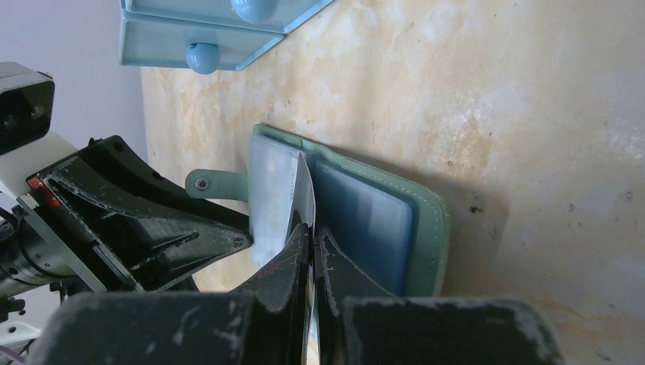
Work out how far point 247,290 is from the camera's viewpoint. 7.7 centimeters
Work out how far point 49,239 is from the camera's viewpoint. 19.7 centimeters
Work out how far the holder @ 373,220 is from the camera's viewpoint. 12.7 centimeters
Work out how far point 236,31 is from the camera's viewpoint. 16.5 centimeters
